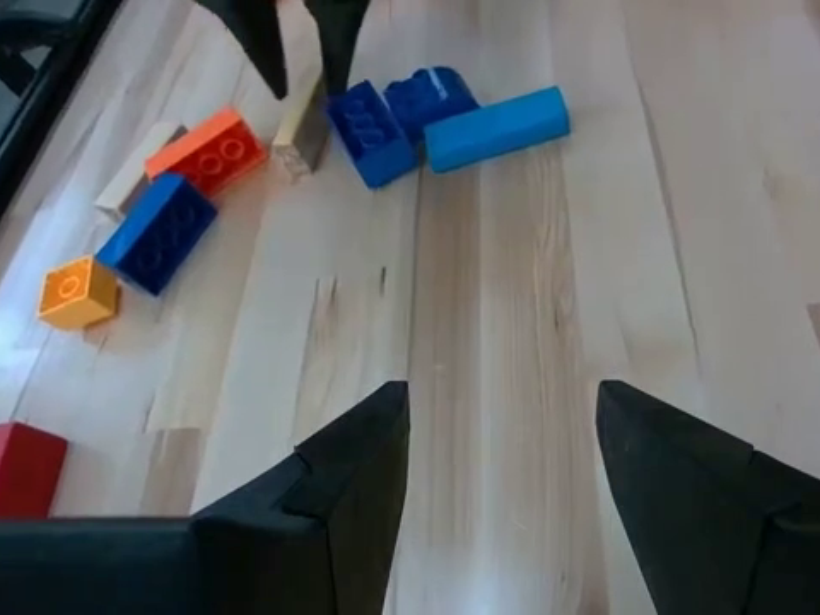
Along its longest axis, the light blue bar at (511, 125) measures 2.9 in.
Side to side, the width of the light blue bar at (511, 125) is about 1.0 in.
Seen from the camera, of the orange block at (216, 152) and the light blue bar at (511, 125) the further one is the orange block.
